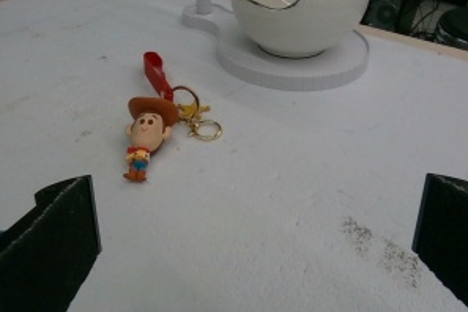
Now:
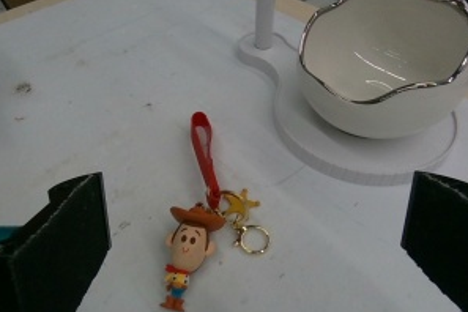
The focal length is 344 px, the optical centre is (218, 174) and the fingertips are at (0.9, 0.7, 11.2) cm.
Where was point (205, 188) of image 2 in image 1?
[159, 94]
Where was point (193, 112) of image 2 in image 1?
[145, 52]
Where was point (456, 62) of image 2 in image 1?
out of view
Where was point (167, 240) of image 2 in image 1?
[127, 130]
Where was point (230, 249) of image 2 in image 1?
[186, 139]
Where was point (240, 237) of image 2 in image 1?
[194, 129]
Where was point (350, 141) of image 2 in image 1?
[284, 61]
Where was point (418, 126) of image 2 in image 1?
[334, 32]
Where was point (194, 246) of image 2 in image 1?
[152, 126]
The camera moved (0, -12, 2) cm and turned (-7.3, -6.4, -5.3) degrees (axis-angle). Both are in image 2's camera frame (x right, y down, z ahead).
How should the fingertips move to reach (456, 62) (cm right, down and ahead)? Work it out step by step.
Match in image 1: out of view, so can't triangulate
Estimated depth ≈ 26.1 cm
Right of the camera ≈ 18.2 cm
Down from the camera ≈ -8.6 cm
From the fingertips = (right, down, depth) - fingertips = (18.2, -8.6, 26.1) - (0.9, 0.7, 11.2) = (17.3, -9.3, 14.9) cm
Between the fingers? no
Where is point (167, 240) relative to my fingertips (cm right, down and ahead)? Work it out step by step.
Match in image 1: (127, 130)
Lens distortion: small
Without the rotation = (127, 130) rotated by (7.3, 6.4, 5.3) degrees = (172, 79)
Shift in y = 79 - 240 = -161 px
Pixels from centre = 79 - 174 = -95 px
Depth = (focal length × move down - pixels from centre × move ahead) / shift = (344 × (-12) - (-95) × 2) / (-161) = (-4128 - (-190)) / (-161) = -3938 / (-161) = 24.5 cm
Right of the camera = (x - centre x) × depth / focal length = (167 - 218) × 24.5 / 344 = -3.6 cm
Down from the camera = (y - centre y) × depth / focal length = (240 - 174) × 24.5 / 344 = 4.7 cm
From the fingertips = (right, down, depth) - fingertips = (-3.6, 4.7, 24.5) - (0.9, 0.7, 11.2) = (-4.5, 4.0, 13.3) cm
Between the fingers? no
